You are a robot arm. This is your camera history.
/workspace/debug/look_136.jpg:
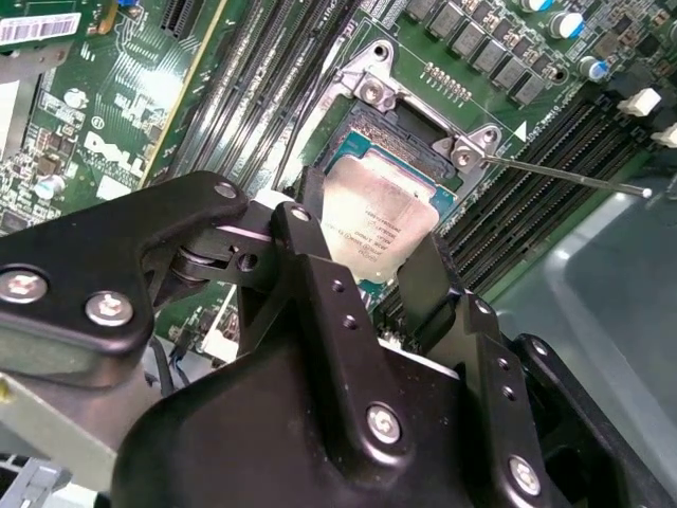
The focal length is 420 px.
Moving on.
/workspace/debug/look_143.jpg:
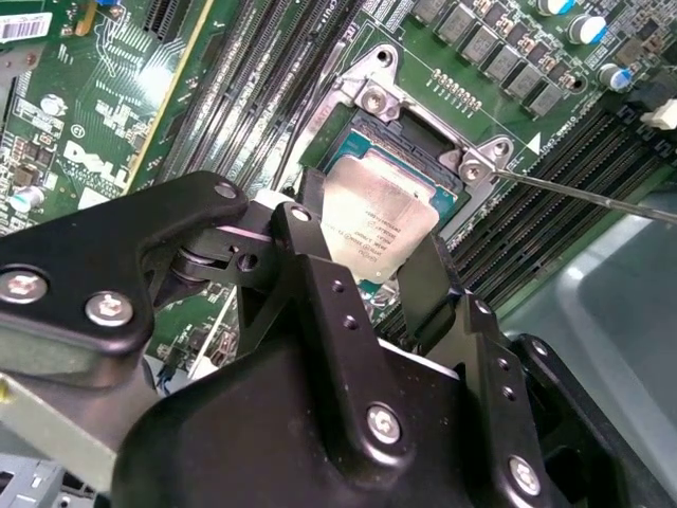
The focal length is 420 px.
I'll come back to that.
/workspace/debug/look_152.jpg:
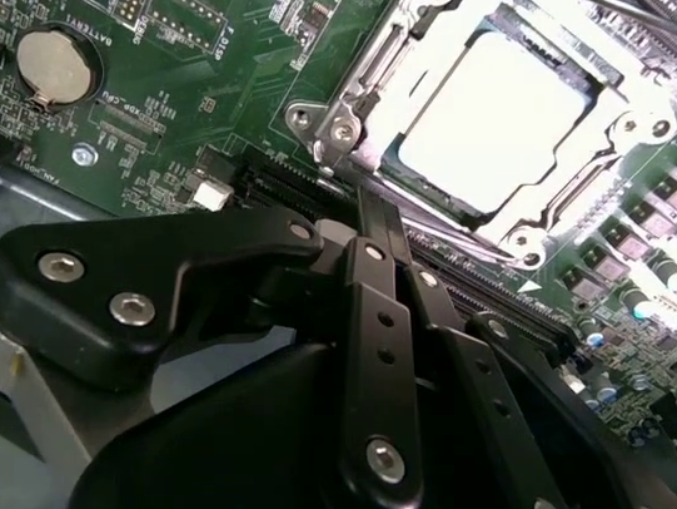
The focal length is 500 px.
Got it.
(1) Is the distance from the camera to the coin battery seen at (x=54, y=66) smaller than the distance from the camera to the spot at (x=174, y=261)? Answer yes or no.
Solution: No
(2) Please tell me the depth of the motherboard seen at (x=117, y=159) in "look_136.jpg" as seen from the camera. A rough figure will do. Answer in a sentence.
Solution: Its depth is about 0.18 metres.
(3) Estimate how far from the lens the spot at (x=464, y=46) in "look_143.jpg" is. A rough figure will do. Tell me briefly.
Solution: 0.14 metres, roughly.
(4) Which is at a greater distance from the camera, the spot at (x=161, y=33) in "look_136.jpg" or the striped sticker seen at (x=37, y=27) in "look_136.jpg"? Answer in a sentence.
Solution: The spot at (x=161, y=33) in "look_136.jpg" is further away.
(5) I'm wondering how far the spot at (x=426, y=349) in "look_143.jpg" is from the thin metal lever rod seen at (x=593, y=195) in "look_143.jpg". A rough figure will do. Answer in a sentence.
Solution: The distance is about 0.07 metres.
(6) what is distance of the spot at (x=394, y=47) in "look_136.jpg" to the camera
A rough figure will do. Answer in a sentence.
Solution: The camera is 0.16 metres from the spot at (x=394, y=47) in "look_136.jpg".
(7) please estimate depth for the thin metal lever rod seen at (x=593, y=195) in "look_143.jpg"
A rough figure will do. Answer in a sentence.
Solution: That's 0.12 metres.
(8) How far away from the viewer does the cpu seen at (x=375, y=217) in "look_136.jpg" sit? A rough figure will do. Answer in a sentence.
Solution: It's roughly 0.15 metres from the lens.
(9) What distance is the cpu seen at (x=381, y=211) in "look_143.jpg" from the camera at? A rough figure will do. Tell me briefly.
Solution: Estimated at 0.15 metres.
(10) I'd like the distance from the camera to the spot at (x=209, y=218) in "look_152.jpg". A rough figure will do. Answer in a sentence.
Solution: Its depth is about 0.10 metres.
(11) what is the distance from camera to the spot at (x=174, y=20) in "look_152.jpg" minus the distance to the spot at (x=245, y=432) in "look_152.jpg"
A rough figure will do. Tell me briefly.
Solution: Roughly 0.07 metres farther from the camera.
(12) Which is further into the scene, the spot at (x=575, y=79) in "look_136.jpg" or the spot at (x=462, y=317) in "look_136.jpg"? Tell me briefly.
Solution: Probably the spot at (x=575, y=79) in "look_136.jpg".
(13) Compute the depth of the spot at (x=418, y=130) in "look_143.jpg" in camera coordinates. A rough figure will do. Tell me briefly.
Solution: 0.16 metres.
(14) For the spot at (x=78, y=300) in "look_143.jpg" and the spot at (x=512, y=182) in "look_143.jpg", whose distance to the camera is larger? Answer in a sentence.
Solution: The spot at (x=512, y=182) in "look_143.jpg", it's more distant.
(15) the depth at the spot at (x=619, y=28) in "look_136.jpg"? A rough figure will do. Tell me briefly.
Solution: 0.15 metres.
